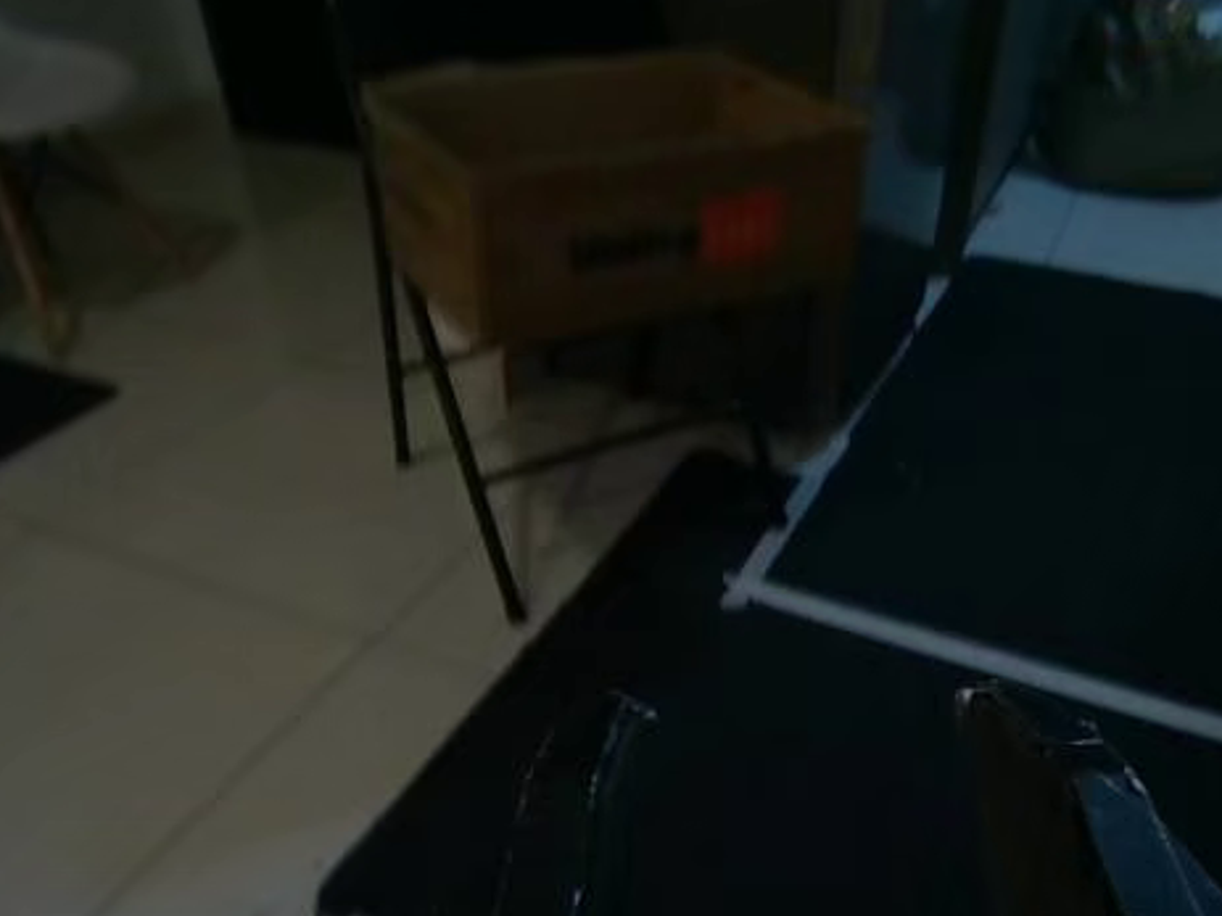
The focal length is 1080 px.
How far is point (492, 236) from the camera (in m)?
0.949
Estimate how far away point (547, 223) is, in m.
0.967
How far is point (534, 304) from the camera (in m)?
1.008
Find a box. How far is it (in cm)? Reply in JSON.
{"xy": [574, 199], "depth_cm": 96.4}
